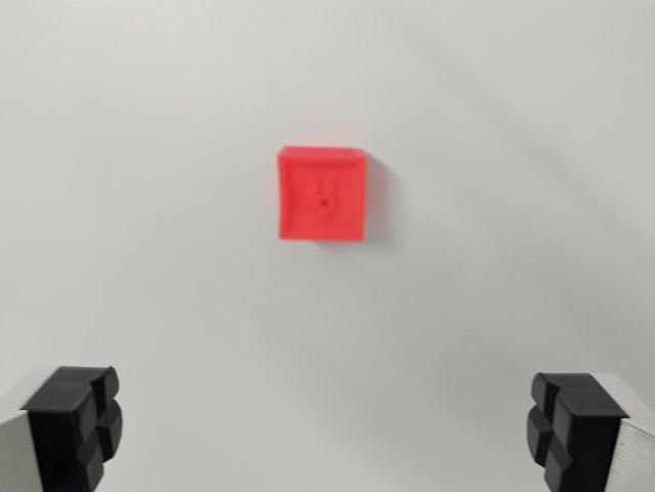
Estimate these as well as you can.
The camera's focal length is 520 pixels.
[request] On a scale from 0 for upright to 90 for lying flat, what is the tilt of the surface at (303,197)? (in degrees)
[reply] 84
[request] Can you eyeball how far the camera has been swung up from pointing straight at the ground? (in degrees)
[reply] 16
